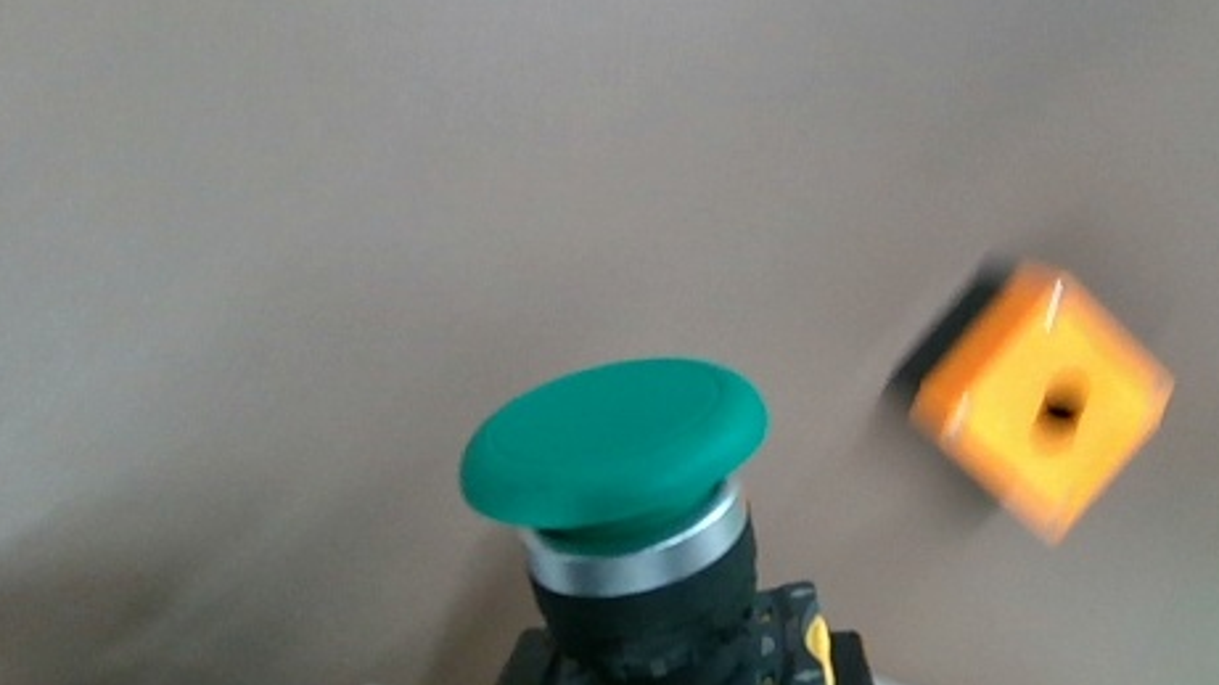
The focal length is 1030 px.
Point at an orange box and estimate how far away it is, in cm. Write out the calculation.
Pixel: (1035, 392)
Endpoints: (950, 314), (1122, 464)
Apparent size = √((1122 - 950)² + (464 - 314)²) = 228 px
Physical size ≈ 9.7 cm
Distance = focal length × physical size / apparent size = 1030 × 9.7 / 228 = 43.8 cm
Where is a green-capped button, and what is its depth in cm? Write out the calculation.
Pixel: (606, 458)
Endpoints: (463, 492), (765, 425)
Apparent size = √((765 - 463)² + (492 - 425)²) = 309 px
Physical size ≈ 3.8 cm
Distance = focal length × physical size / apparent size = 1030 × 3.8 / 309 = 12.7 cm
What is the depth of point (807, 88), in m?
0.426
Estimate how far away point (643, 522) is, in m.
0.119
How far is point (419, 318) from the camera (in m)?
0.408
